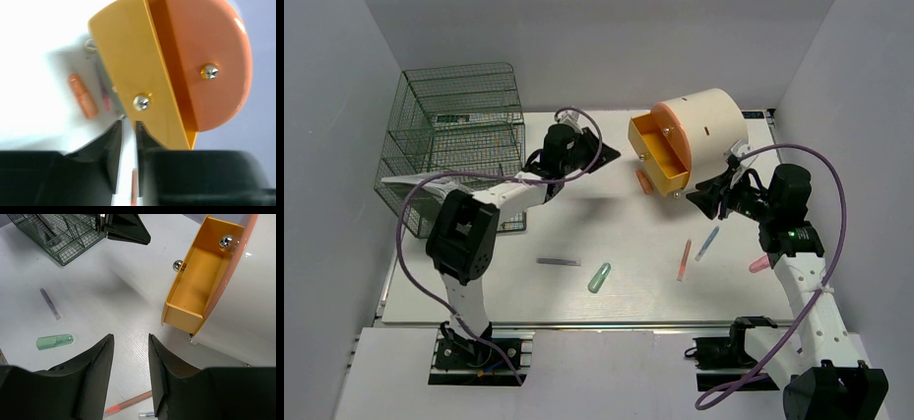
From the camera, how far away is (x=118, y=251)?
536 mm

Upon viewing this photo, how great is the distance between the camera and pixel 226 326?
0.223 metres

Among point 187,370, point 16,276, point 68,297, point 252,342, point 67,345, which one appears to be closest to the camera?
point 187,370

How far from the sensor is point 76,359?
3.51 inches

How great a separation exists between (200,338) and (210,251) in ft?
0.691

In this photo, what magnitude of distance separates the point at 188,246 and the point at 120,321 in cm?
32.8

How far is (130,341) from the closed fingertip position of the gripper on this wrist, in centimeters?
25.6

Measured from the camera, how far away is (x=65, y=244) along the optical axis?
56.2 cm

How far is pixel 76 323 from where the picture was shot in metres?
0.431

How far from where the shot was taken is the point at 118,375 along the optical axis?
36.9 cm

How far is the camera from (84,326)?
16.77 inches

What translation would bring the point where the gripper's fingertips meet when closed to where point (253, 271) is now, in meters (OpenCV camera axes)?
(0.134, -0.070, 0.034)

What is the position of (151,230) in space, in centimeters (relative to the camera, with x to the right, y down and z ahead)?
(4.4, -30.3, 57.2)

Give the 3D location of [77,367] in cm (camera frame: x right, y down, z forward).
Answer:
(-2.8, 2.2, 7.6)

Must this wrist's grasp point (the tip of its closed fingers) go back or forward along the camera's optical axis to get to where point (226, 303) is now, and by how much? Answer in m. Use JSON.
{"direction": "forward", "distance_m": 0.052}

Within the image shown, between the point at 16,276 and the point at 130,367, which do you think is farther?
the point at 16,276

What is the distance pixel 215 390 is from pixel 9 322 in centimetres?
54.3

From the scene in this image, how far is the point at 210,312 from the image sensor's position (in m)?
0.218

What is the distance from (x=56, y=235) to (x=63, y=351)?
0.395 meters

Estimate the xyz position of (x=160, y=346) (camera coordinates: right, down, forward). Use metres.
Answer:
(0.015, 0.018, 0.112)

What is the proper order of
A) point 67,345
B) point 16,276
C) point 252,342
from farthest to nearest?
point 16,276
point 67,345
point 252,342

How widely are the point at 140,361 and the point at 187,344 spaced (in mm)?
116

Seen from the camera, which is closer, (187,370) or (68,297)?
(187,370)

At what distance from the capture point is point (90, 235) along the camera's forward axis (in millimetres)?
574

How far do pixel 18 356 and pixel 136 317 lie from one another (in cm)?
29.9

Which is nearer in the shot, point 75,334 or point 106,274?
point 75,334

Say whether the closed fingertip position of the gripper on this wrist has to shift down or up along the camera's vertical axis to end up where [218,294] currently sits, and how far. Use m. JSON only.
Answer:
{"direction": "up", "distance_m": 0.047}
